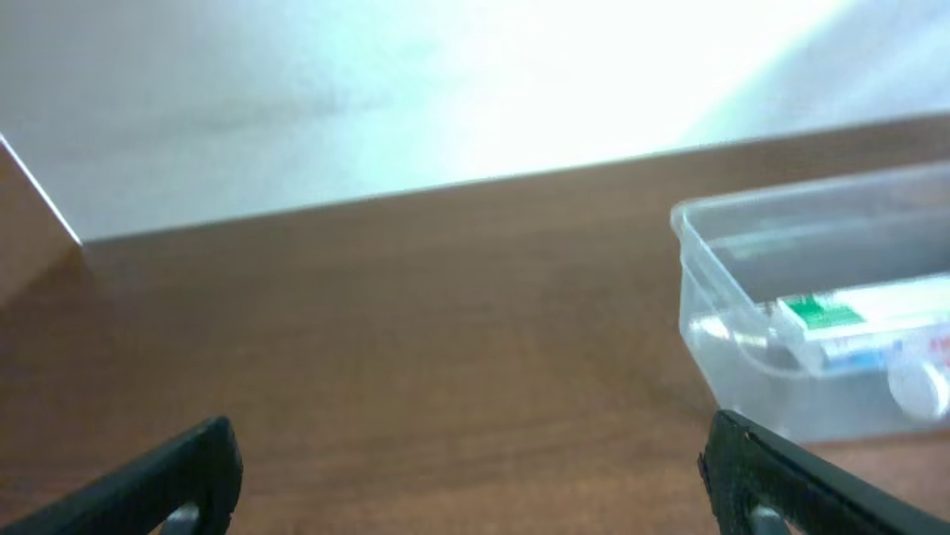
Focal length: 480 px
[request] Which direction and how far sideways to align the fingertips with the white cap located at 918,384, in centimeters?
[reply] 22.4 cm right
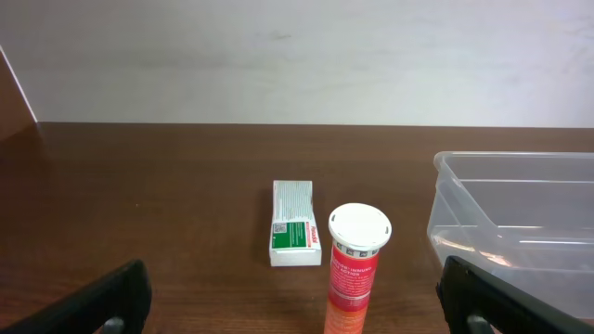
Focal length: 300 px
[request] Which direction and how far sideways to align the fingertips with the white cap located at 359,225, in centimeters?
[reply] 3.4 cm right
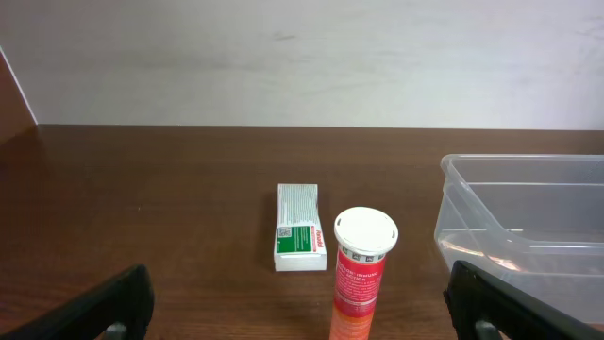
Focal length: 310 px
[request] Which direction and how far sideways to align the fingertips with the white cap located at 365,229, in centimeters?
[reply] 3.4 cm right
